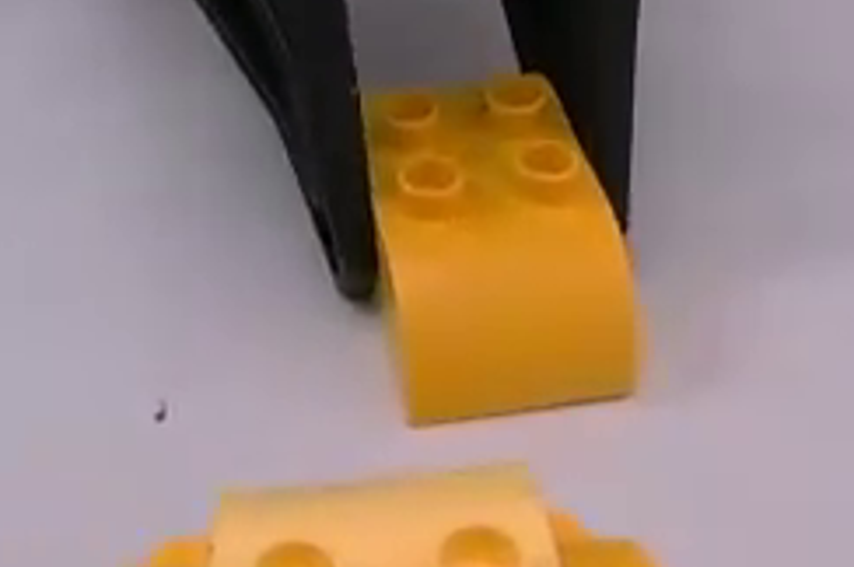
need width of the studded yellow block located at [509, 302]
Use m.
0.032
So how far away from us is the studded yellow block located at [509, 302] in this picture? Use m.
0.183
